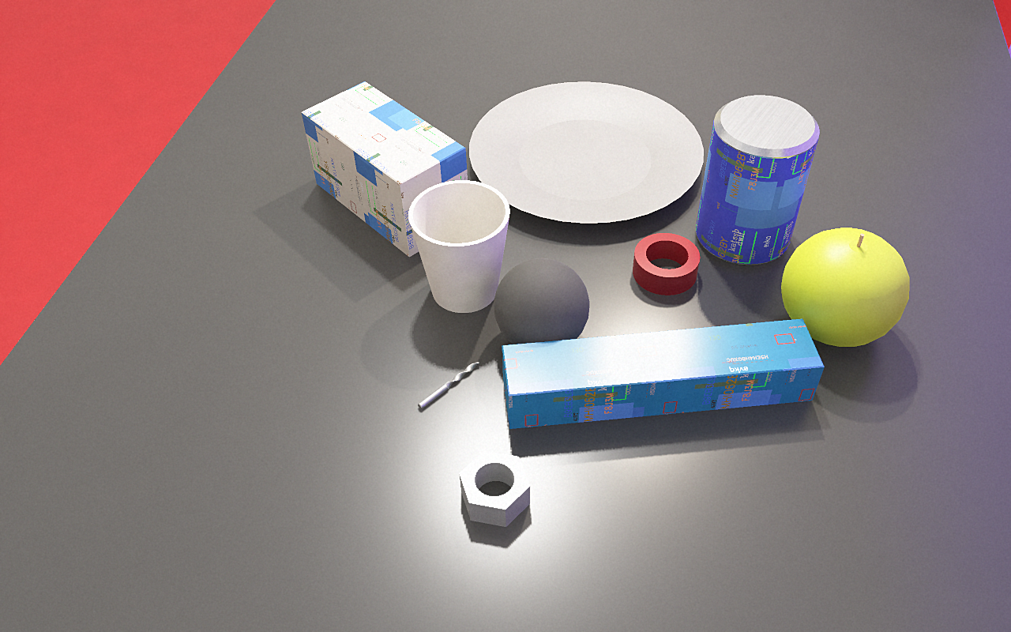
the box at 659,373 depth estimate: 59.5 cm.
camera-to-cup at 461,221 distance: 69.0 cm.
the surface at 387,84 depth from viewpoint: 90.0 cm.
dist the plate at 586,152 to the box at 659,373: 28.3 cm.
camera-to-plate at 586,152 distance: 81.2 cm.
